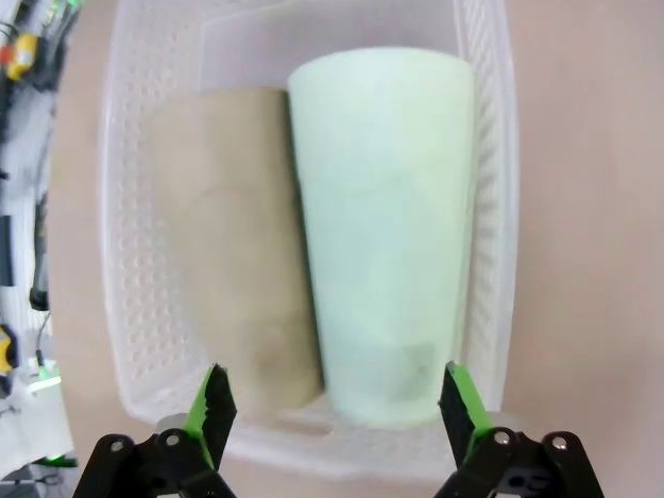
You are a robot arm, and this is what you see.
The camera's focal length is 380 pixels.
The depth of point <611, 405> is 7.2 inches.
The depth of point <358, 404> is 7.4 inches.
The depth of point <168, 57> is 9.0 inches.
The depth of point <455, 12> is 7.9 inches.
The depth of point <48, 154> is 21.4 inches.
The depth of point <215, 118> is 6.4 inches.
